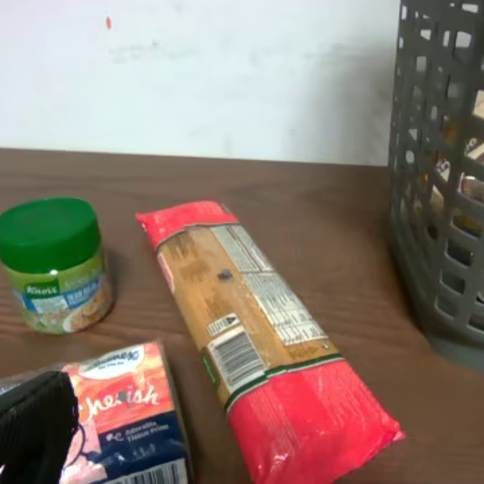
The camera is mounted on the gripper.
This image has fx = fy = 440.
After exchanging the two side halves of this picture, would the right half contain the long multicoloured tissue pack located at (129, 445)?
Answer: Yes
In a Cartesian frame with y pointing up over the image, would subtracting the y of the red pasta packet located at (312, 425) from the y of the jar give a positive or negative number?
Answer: Positive
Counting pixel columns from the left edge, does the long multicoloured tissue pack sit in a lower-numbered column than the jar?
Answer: No
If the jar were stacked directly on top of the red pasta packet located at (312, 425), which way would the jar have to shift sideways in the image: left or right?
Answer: Right
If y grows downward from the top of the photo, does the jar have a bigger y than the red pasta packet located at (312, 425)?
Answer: No
